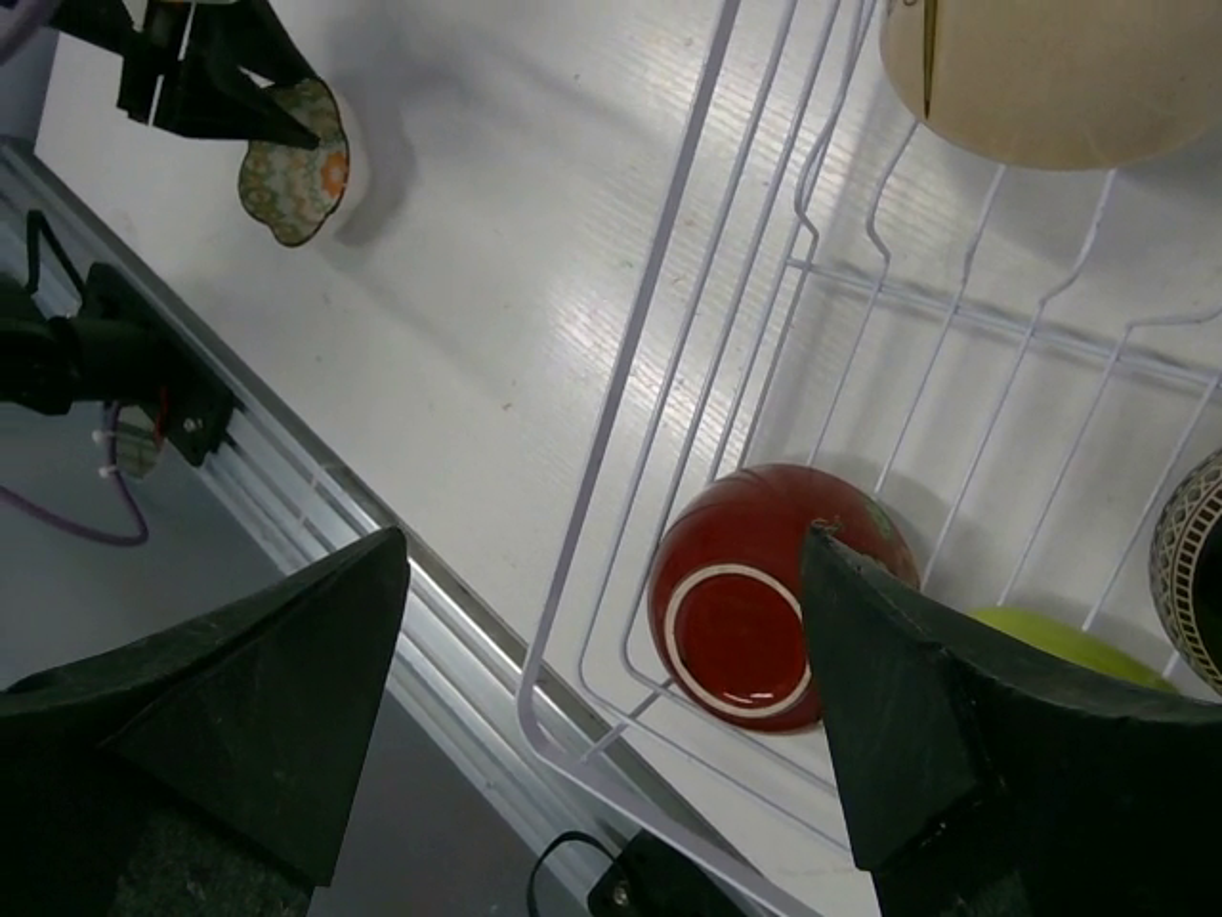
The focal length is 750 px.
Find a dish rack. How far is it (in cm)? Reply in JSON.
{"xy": [650, 383], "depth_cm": 38.7}
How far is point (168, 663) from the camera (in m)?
0.082
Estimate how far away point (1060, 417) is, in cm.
30.0
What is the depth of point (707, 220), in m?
0.365
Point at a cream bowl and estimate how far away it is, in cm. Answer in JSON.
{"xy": [1039, 77], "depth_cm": 20.8}
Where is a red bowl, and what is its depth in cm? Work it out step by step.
Position in the image: (745, 612)
Edge pixels: (690, 698), (847, 481)
Span in the image = sqrt((847 - 690)**2 + (698 - 481)**2) = 268 px
Actual span ~ 10.8 cm
Distance = focal length * actual span / span in the image = 750 * 10.8 / 268 = 30.2 cm
